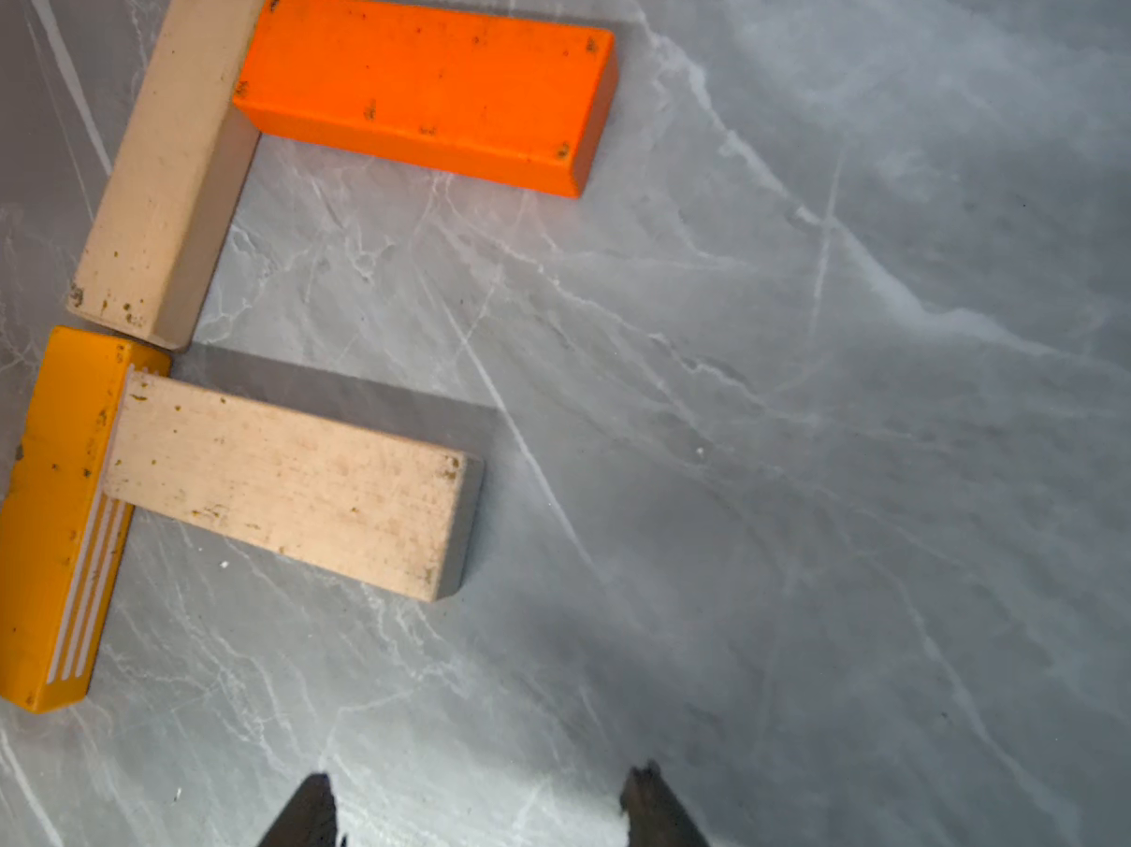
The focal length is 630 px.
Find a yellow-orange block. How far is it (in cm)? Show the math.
Pixel: (57, 543)
Endpoints: (2, 505), (124, 536)
Apparent size = √((124 − 2)² + (536 − 505)²) = 126 px
True size ≈ 3.3 cm
Distance from the camera = focal length × true size ÷ apparent size = 630 × 3.3 ÷ 126 = 16.5 cm
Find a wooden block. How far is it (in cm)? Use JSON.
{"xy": [356, 500], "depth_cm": 13.2}
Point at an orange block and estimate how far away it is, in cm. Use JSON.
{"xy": [431, 87], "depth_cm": 13.9}
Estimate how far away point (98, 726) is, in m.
0.16
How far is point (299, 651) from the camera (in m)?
0.15
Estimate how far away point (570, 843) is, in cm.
12.7
